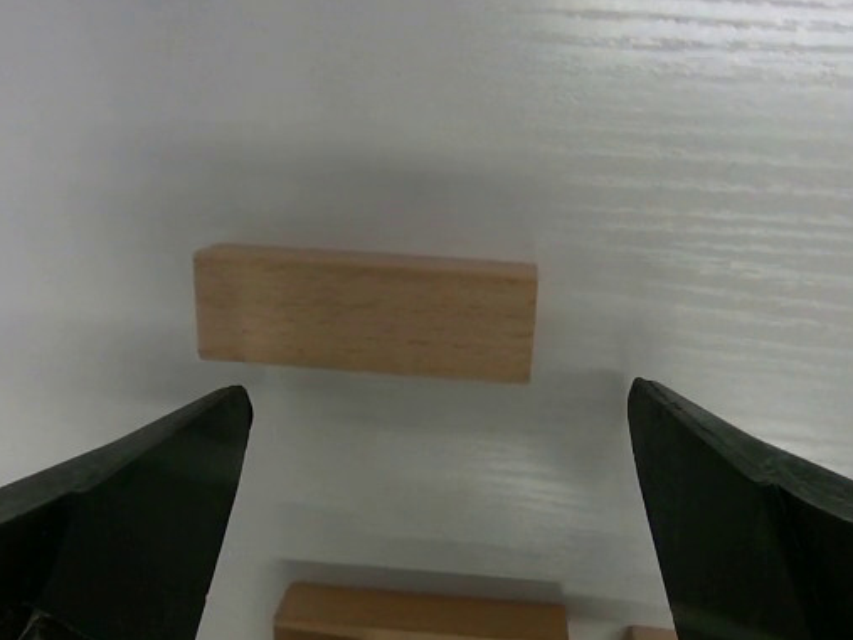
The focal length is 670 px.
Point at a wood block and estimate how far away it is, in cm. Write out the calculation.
Pixel: (448, 317)
Opposite edges: (197, 302), (533, 324)
Apparent size = sqrt((533 - 197)**2 + (324 - 302)**2) = 337 px
True size ~ 7.4 cm
Distance = focal length * true size / apparent size = 670 * 7.4 / 337 = 14.7 cm
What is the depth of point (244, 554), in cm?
17.9
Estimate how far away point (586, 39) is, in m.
0.139
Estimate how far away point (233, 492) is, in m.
0.139
